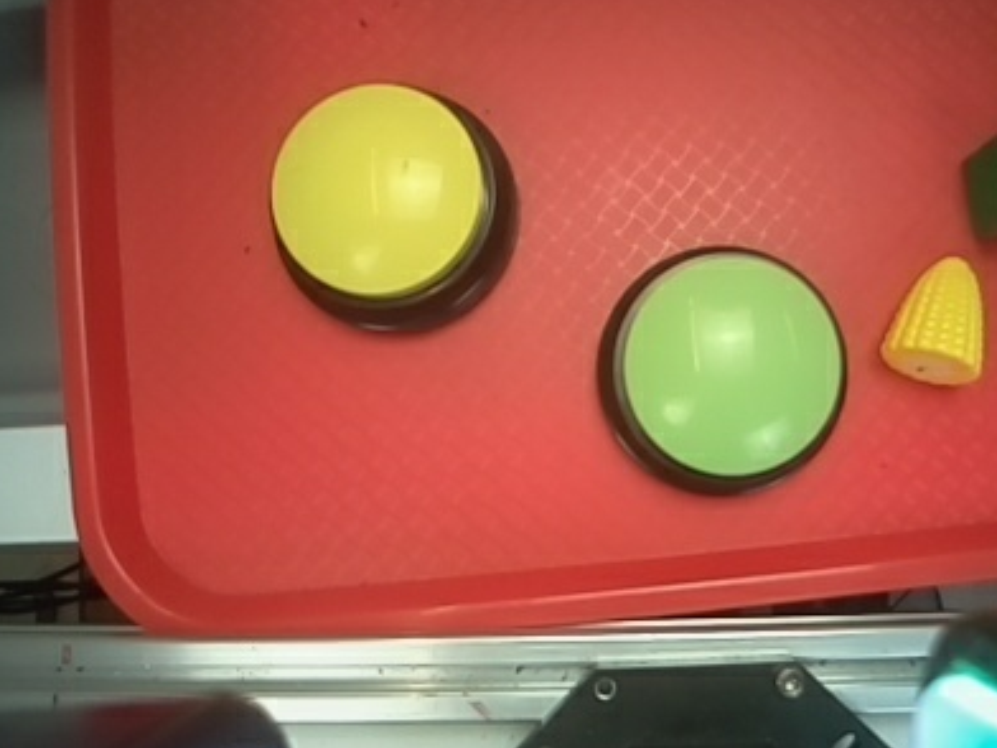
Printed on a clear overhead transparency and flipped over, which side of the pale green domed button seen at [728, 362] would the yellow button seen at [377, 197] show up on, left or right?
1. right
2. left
1.
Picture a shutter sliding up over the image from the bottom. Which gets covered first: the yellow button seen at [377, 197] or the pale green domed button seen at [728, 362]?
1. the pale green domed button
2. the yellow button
1.
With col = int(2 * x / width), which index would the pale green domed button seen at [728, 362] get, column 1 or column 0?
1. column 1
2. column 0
1.
